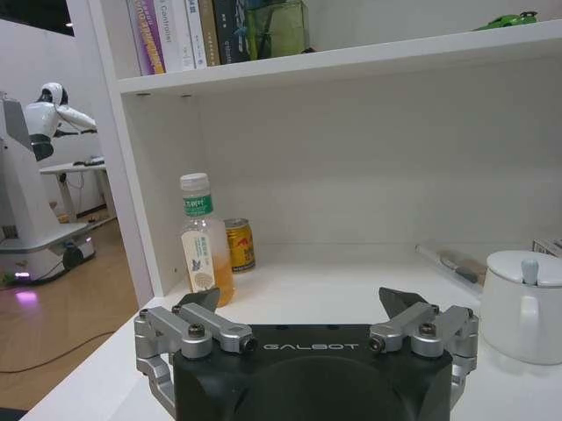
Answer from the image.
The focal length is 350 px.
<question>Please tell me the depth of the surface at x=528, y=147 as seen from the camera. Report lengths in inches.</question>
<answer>approximately 23.6 in</answer>
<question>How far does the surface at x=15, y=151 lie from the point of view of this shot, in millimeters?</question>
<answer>approximately 2264 mm</answer>
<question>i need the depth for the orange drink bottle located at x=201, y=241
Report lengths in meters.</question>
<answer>approximately 0.496 m</answer>
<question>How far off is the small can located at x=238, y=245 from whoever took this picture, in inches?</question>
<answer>approximately 24.3 in</answer>
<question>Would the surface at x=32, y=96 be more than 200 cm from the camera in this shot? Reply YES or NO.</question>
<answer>YES</answer>
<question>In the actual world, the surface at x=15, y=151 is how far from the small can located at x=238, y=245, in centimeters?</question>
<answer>approximately 240.8 cm</answer>
